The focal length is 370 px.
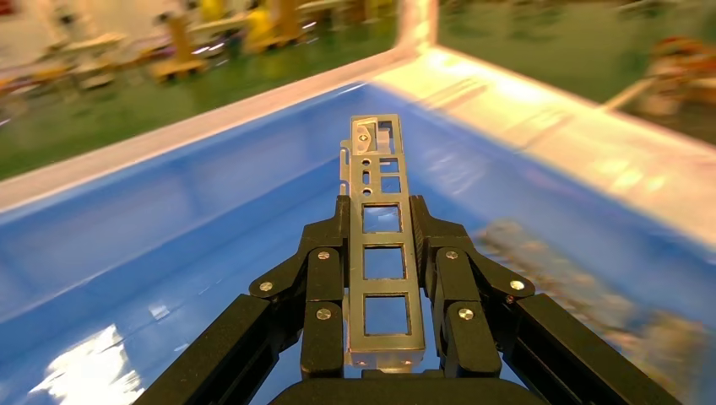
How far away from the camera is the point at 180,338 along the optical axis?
26.0 centimetres

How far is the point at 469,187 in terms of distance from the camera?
0.334 metres

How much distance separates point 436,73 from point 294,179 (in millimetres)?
307

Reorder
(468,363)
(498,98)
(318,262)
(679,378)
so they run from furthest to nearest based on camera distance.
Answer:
1. (498,98)
2. (679,378)
3. (318,262)
4. (468,363)

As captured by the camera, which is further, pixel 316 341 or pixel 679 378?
pixel 679 378

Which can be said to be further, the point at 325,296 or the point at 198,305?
the point at 198,305

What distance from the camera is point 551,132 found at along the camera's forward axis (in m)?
0.437

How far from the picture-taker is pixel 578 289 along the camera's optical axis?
0.852 ft

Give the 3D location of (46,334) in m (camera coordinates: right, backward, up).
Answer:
(-0.226, -0.263, -0.092)

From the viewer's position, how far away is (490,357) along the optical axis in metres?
0.084

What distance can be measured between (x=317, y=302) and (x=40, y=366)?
0.870 feet

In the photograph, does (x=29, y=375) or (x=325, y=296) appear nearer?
(x=325, y=296)

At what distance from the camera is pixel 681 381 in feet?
0.697

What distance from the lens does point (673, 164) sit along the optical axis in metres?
0.389

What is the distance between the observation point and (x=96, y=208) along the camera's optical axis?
263mm

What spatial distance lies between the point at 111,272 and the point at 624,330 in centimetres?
37.6

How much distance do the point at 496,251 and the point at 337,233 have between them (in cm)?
19.0

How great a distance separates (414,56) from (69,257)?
52.2 centimetres

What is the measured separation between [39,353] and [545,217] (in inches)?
15.09

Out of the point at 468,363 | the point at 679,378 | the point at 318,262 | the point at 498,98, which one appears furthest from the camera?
the point at 498,98

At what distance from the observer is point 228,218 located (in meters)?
0.332

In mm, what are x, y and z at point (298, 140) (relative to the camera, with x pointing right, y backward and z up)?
(-57, -344, 62)

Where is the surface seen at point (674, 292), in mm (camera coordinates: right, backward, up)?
(206, -238, -56)
